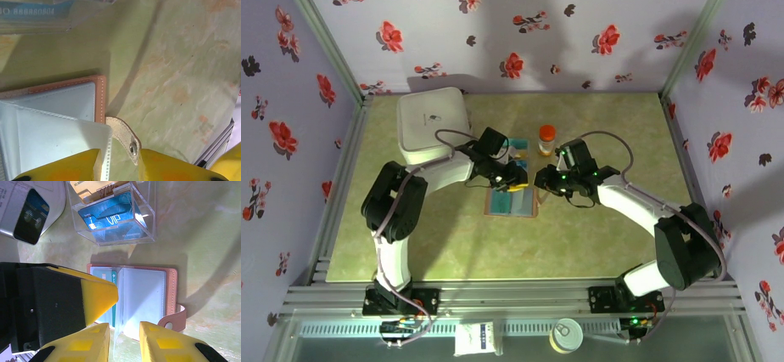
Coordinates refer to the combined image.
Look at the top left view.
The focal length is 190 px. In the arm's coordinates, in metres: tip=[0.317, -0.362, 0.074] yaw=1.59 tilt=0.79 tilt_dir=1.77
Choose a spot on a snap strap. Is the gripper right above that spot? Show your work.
Snap strap: at (127, 140)
Going straight down, the gripper lands at: (84, 121)
Offset right in the image: about 0.041 m
Offset up in the image: about -0.036 m
Image right, in the arm's axes = (cos(yaw), sin(yaw)) = (cos(1.59), sin(1.59)) = (-0.019, 1.000)
Image up, in the arm's axes = (-sin(yaw), cos(yaw)) = (-1.000, -0.019)
Move = offset right * image right + offset up * image up = 0.041 * (-0.019, 1.000) + (-0.036) * (-1.000, -0.019) = (0.035, 0.042) m
New position = tip + move = (0.317, -0.362) + (0.035, 0.042) = (0.352, -0.320) m
Distance to move = sqrt(0.035^2 + 0.042^2) = 0.055 m
Lined up (within 0.02 m)? 0.055 >= 0.02, so no
